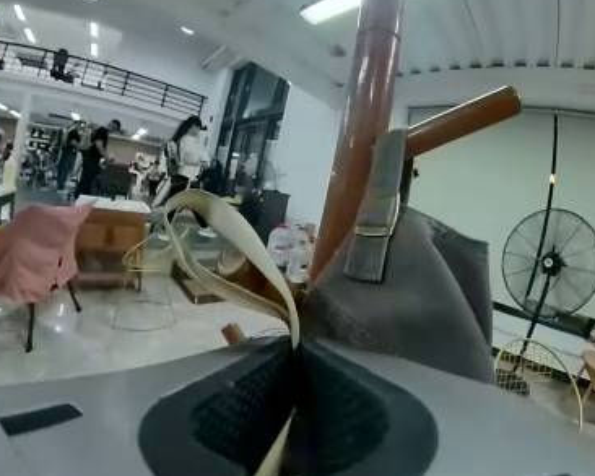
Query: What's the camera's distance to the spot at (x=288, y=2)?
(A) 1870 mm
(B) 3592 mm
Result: A
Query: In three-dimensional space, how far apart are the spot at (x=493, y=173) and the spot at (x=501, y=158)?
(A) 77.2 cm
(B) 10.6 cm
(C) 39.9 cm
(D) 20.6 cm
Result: D
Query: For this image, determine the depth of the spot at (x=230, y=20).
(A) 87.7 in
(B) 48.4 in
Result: A
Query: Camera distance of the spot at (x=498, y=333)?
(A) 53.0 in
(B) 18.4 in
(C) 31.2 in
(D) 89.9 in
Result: D
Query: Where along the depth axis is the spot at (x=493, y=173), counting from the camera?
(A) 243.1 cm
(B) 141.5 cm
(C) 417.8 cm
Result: A
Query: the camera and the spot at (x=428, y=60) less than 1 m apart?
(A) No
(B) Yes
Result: A
